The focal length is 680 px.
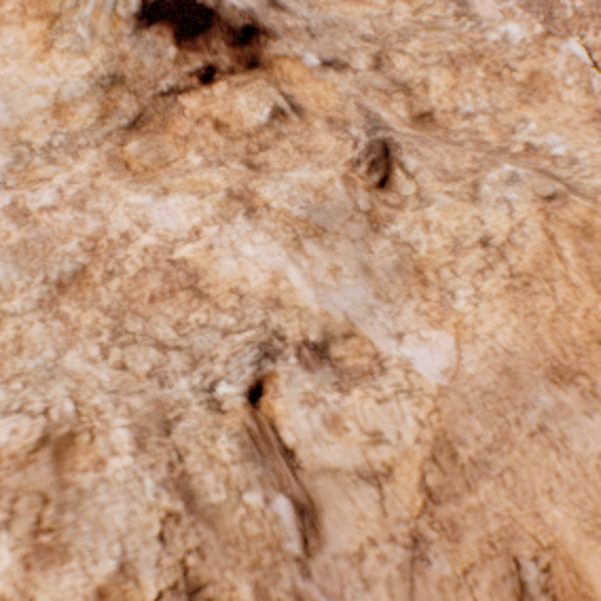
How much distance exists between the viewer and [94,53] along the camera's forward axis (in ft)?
66.4

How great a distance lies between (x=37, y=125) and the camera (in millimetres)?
19122

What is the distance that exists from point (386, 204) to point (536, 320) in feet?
17.2

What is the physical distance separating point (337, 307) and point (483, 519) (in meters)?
5.24

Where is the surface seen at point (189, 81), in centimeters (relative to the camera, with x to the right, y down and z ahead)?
(-347, -677, 2047)

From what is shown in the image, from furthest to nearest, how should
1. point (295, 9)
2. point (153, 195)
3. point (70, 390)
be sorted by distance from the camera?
point (295, 9)
point (153, 195)
point (70, 390)

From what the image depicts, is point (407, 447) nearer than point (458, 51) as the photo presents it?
Yes

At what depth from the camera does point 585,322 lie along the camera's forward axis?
1547cm

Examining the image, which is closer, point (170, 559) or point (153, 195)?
point (170, 559)

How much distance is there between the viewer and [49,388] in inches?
487

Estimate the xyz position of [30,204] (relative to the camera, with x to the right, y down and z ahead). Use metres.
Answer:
(-7.13, -2.55, 17.31)

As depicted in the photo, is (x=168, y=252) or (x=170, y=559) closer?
(x=170, y=559)

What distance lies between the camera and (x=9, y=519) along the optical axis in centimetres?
1044

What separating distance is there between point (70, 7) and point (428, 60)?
12493mm

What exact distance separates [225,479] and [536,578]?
6117 millimetres

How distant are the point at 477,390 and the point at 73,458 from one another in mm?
8238

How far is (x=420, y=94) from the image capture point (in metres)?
23.5

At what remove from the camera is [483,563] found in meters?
12.8

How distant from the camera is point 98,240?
16.5 meters

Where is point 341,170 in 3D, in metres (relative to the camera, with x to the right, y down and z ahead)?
(1.10, -3.66, 18.89)

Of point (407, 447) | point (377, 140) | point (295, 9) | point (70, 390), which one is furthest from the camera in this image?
point (295, 9)

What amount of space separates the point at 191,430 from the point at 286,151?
1031 cm

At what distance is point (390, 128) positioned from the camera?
21032 millimetres
